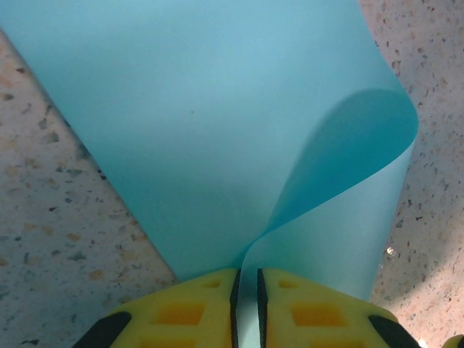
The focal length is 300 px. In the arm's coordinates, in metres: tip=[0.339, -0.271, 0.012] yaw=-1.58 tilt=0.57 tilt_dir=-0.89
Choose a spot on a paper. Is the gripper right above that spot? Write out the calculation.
Paper: pixel (246, 116)
Where the gripper would land: (247, 280)
Gap right in the image ≈ 0.000 m
Gap up in the image ≈ 0.051 m
Image right, in the arm's axes = (cos(yaw), sin(yaw)) = (cos(-1.58), sin(-1.58)) = (-0.009, -1.000)
Image up, in the arm's axes = (-sin(yaw), cos(yaw)) = (1.000, -0.009)
Move = gap right × image right + gap up × image up = 0.000 × (-0.009, -1.000) + 0.051 × (1.000, -0.009) = (0.051, 0.000) m
Goal = tip + move = (0.339, -0.271) + (0.051, 0.000) = (0.390, -0.271) m
Length of the move = √(0.051² + 0.000²) = 0.051 m
Lined up (within 0.02 m)? 0.051 ≥ 0.02, so no
